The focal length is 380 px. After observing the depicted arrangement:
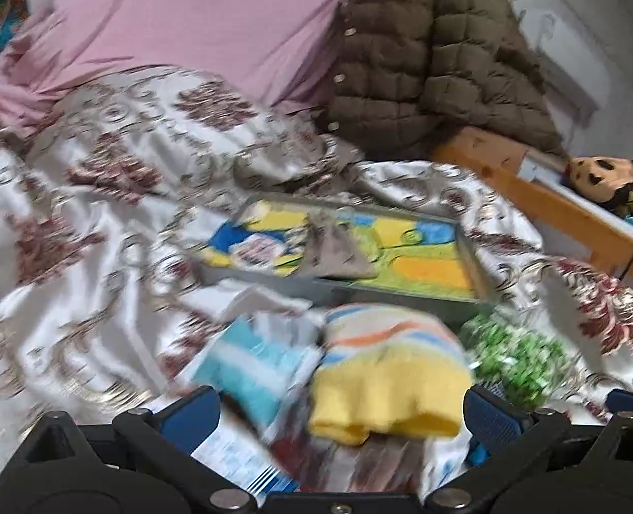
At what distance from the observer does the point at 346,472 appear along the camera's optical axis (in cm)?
19.5

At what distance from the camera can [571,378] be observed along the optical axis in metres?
0.35

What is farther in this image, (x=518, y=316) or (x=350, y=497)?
(x=518, y=316)

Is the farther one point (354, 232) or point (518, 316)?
point (354, 232)

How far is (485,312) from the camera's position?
0.41m

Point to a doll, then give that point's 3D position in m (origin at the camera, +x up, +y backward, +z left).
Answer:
[606,182], at (0.177, -0.610, -0.597)

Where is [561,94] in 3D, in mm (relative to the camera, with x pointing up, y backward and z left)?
(962, -1652, -1329)

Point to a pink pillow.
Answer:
[196,15]

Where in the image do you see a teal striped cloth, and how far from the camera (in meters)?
[250,369], 0.259 meters

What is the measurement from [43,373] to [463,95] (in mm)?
883

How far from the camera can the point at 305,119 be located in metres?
1.09

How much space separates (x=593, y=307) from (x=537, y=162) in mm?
441

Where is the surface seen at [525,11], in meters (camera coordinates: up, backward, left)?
(1.226, -1.327, -0.951)

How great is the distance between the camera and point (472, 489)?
0.06 m

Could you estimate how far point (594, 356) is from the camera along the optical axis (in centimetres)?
38.0

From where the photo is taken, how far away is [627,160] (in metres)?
0.62

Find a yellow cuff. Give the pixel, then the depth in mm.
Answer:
(388, 380), 210 mm

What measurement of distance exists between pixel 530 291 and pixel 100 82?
0.91 meters

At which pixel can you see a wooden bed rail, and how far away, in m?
(616,248), 0.482 m

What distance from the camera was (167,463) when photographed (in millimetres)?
67

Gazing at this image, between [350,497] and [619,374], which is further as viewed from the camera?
[619,374]

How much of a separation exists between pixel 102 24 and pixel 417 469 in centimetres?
109.7
